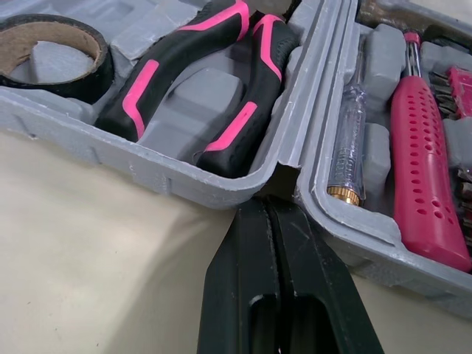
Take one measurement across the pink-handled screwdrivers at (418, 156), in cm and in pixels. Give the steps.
Physical size ≈ 2.1 cm
Edges: (392, 162), (446, 150)
Apparent size = √((446 - 392)² + (162 - 150)²) = 55 px
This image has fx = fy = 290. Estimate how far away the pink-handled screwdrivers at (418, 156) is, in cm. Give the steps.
Depth = focal length × physical size / apparent size = 290 × 2.1 / 55 = 11.1 cm
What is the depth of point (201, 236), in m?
0.090
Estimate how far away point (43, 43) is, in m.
0.104
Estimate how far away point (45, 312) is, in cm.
7.6
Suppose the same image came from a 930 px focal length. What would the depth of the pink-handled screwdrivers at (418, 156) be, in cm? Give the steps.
Depth = focal length × physical size / apparent size = 930 × 2.1 / 55 = 35.5 cm
